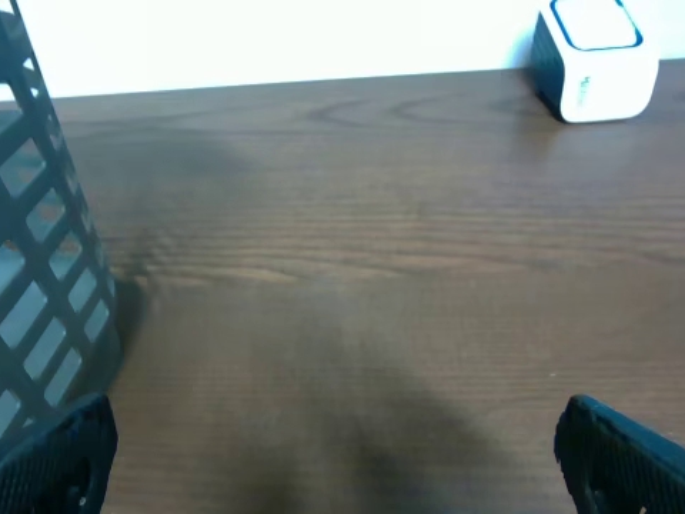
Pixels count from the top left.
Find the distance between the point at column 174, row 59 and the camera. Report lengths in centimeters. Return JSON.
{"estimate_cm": 54.3}

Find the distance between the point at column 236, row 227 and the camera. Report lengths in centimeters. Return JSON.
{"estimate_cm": 36.0}

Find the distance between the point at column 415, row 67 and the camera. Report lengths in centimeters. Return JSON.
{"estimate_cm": 55.6}

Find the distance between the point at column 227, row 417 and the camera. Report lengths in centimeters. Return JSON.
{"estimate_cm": 24.4}

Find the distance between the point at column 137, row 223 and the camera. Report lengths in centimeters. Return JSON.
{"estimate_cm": 37.1}

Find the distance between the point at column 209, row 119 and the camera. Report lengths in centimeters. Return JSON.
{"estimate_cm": 50.0}

